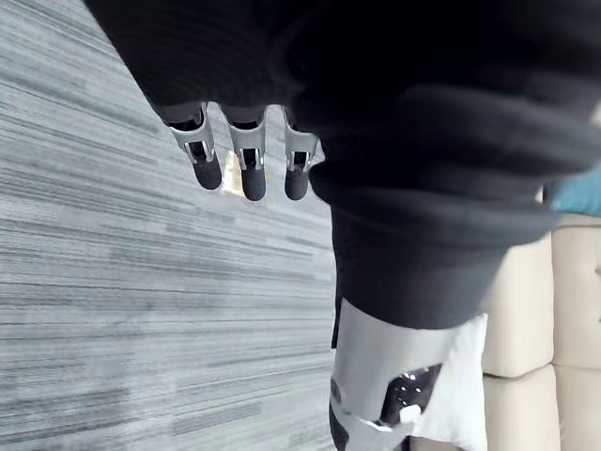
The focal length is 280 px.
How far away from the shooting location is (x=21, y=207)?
0.400 meters

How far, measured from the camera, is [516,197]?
6.0cm

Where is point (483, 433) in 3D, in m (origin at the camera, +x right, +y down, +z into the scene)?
(0.504, 0.573, 0.818)

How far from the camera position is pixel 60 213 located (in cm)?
42.7

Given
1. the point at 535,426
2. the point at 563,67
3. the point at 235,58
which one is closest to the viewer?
the point at 563,67

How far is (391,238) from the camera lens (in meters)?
0.064

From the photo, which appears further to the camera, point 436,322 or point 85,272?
point 85,272

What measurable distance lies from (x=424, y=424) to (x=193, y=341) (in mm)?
745

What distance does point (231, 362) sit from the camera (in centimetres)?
58.2

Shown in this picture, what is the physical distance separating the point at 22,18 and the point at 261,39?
61.9cm

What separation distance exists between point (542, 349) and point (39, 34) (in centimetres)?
145.9

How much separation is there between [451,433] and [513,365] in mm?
271

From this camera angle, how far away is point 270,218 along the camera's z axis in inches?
26.43

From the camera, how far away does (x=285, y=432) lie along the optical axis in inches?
25.41

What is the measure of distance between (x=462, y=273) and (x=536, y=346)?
1.159m

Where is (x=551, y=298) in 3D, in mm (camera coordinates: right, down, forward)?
(877, 229, 1024)

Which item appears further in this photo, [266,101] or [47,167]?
[47,167]

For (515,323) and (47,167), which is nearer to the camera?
(47,167)

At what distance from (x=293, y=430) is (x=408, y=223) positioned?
754mm

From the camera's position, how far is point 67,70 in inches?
17.61

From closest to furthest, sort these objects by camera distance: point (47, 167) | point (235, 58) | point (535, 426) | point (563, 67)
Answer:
point (563, 67) → point (235, 58) → point (47, 167) → point (535, 426)

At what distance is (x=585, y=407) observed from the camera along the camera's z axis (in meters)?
1.006

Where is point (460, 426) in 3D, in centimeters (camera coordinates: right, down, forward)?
(44.1, 55.4, 82.4)
